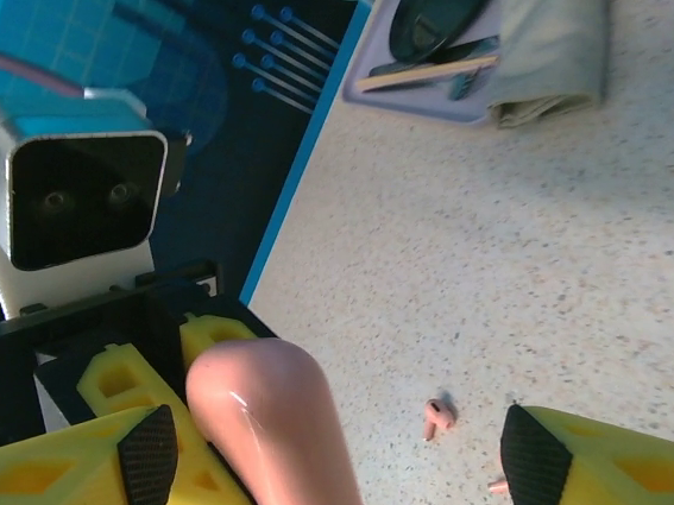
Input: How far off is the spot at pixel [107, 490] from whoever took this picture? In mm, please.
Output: 67 millimeters
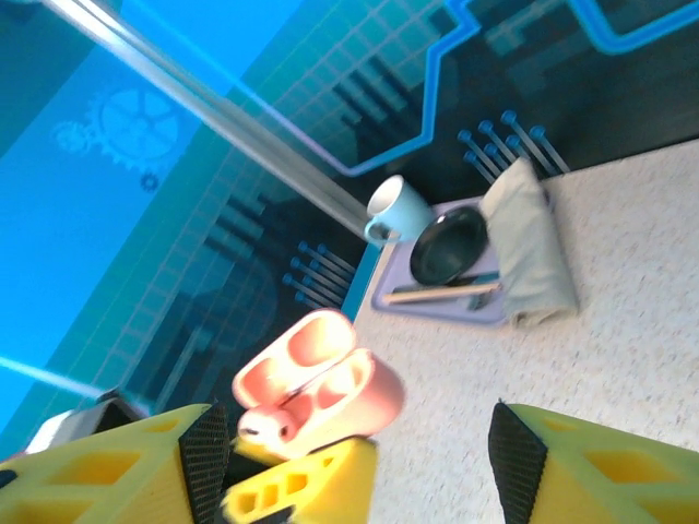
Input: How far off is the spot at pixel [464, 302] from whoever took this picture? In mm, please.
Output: 615 millimeters
